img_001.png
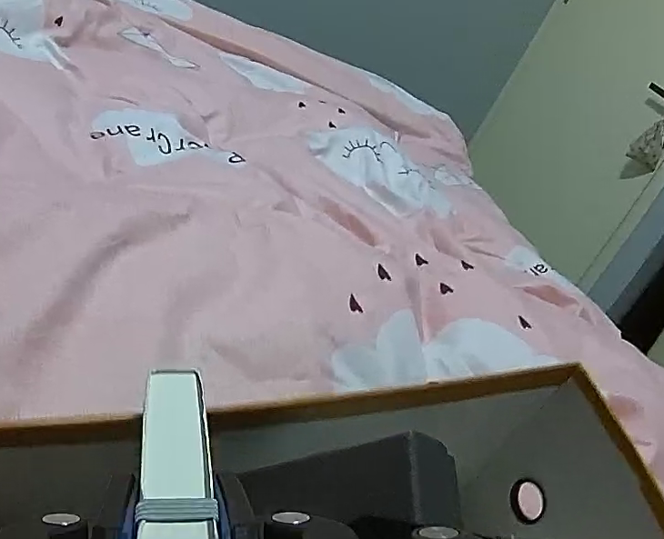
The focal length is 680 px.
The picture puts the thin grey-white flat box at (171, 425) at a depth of 0.136m.
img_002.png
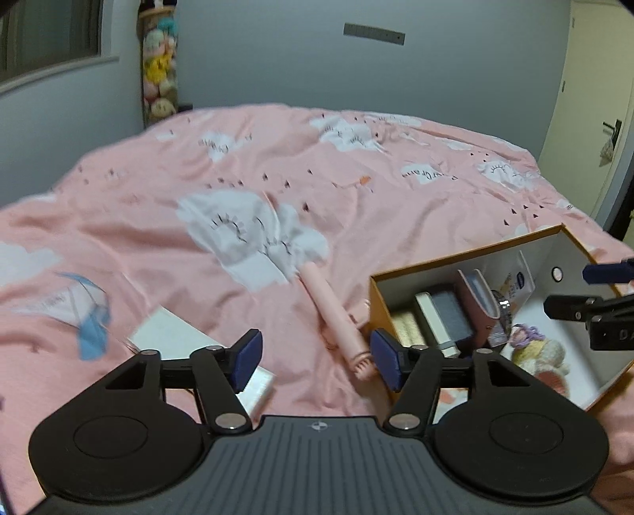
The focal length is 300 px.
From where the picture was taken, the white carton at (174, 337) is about 0.277m away.
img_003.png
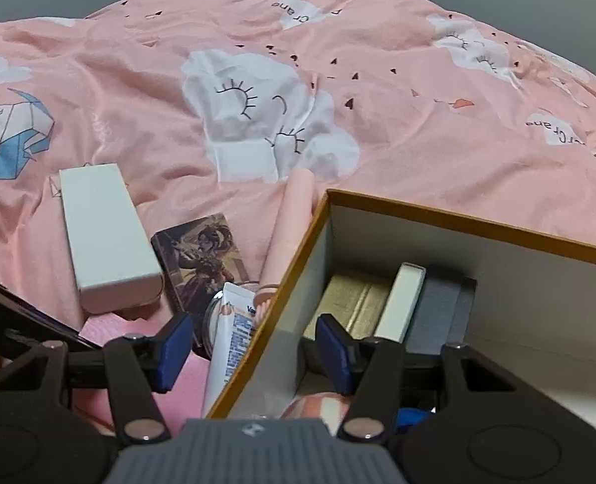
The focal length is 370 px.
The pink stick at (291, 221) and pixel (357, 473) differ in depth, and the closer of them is pixel (357, 473).
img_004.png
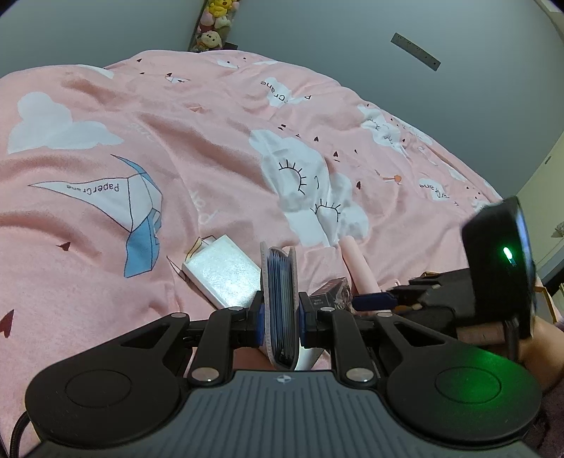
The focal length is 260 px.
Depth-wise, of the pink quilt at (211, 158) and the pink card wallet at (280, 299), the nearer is the pink card wallet.
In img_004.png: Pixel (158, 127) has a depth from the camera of 0.306m.
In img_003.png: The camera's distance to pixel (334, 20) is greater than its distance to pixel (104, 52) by 0.192m.
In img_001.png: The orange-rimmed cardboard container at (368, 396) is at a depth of 0.233m.
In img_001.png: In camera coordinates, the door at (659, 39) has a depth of 2.138m.
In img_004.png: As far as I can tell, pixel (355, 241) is 0.390m from the camera.
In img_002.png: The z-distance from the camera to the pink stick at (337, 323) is 0.325m.
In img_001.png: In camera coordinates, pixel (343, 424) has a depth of 0.237m.
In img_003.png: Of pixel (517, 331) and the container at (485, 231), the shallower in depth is the container at (485, 231).
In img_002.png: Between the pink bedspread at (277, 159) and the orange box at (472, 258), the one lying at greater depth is the pink bedspread.
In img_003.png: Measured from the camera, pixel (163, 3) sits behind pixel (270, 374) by 0.451m.
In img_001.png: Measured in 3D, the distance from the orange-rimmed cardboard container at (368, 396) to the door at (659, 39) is 2.411m.
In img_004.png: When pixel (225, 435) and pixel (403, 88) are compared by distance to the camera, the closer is pixel (225, 435).
